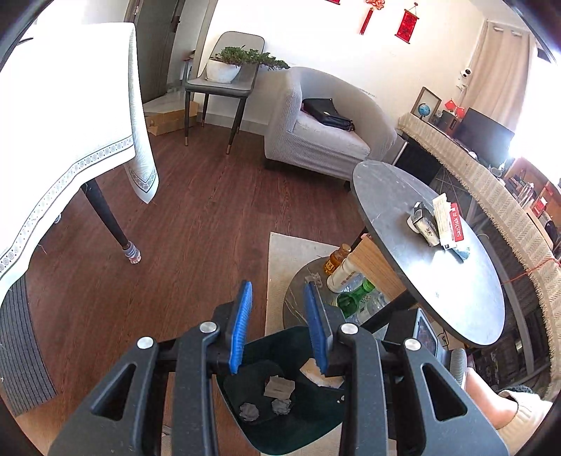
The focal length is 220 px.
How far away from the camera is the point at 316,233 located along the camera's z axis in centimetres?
101.3

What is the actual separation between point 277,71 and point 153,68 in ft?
4.926

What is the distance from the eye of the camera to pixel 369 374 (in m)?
0.052

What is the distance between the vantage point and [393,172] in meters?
0.464

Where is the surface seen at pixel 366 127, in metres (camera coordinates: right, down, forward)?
(0.562, -0.670, 1.171)

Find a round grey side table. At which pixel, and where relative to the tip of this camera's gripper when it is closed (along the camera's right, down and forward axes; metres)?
[427, 259], offset (0.215, 0.004, 0.125)

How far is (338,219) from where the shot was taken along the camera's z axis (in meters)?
1.144

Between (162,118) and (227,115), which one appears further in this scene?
(227,115)

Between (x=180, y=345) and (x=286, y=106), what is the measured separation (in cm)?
109.4

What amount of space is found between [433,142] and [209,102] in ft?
5.654

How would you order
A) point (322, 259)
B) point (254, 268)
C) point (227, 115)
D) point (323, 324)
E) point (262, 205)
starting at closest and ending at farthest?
point (323, 324) < point (322, 259) < point (254, 268) < point (262, 205) < point (227, 115)

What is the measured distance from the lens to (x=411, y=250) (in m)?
0.256

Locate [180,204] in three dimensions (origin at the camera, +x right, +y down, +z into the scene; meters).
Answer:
(-0.438, -0.125, 0.888)

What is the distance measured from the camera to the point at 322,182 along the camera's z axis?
4.496ft

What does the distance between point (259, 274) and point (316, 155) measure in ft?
2.429

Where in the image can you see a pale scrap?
(316,377)

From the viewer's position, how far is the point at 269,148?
3.779ft

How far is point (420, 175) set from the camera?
1.520 metres

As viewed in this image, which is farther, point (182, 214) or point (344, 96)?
point (344, 96)
